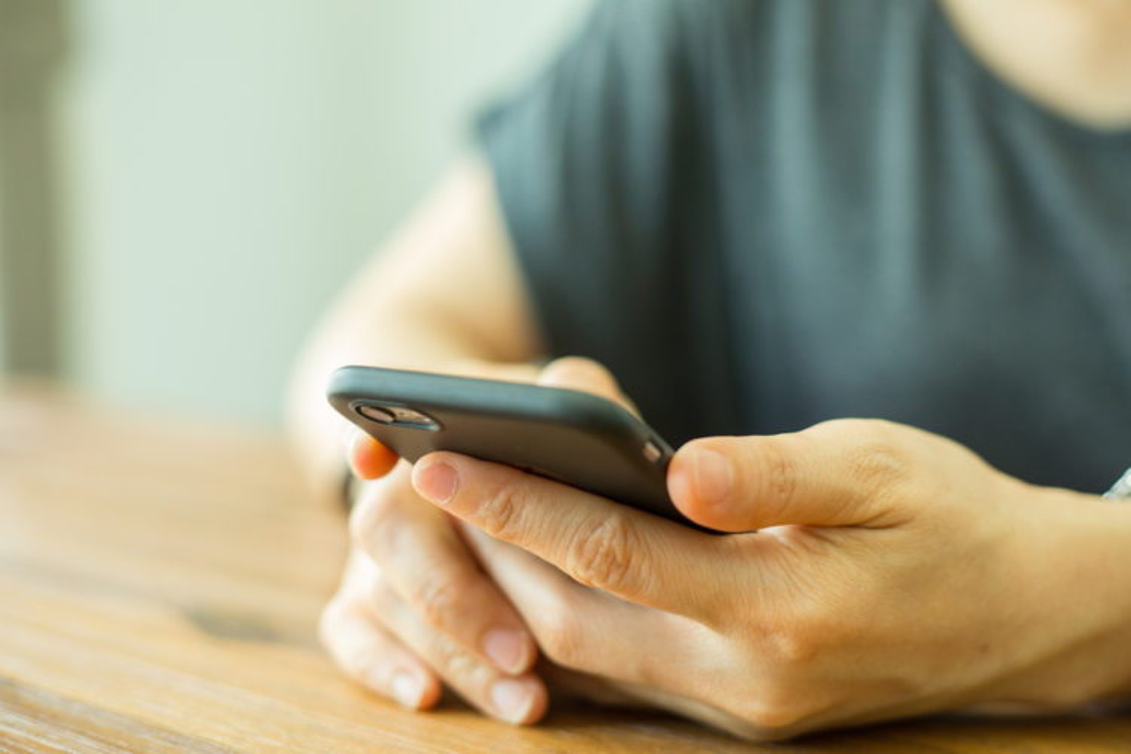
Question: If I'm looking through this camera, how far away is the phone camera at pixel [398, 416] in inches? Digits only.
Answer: 15.3

